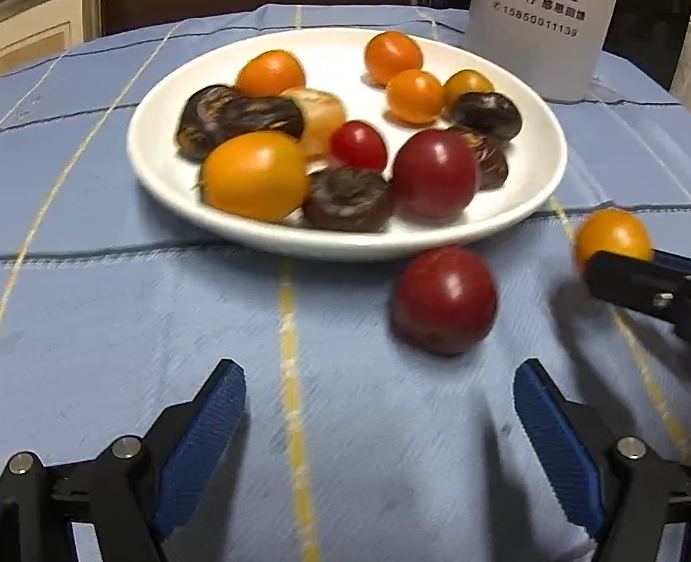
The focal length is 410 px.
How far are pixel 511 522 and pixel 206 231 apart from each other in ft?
0.596

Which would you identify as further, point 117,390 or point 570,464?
point 117,390

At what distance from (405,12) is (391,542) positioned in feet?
1.795

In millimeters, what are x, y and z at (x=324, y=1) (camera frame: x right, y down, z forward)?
(-70, -723, 875)

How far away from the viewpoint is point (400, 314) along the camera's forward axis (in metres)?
0.144

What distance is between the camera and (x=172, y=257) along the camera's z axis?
0.591ft

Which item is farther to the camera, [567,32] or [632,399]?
[567,32]

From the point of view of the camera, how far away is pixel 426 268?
0.138 metres

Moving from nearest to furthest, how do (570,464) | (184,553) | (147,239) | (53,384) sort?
(570,464), (184,553), (53,384), (147,239)

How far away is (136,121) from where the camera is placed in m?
0.193

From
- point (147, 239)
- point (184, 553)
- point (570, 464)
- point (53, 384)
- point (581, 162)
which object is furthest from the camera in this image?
point (581, 162)

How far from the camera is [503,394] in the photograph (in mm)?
145

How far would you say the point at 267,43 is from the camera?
0.281 metres

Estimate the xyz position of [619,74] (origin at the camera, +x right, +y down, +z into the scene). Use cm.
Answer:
(34.2, -25.9, 37.6)

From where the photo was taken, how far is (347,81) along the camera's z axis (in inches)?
11.30

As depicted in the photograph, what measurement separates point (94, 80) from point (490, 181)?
38.7 centimetres

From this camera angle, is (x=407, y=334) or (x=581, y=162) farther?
(x=581, y=162)

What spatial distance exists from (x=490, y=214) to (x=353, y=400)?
0.113 m

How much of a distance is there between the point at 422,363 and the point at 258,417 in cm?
6.5

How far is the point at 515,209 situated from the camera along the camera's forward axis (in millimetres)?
153

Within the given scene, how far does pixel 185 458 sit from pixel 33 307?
14.5 cm

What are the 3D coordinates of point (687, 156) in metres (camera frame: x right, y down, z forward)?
(0.324, -0.116, 0.271)

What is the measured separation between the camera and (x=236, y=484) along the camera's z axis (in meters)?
0.122
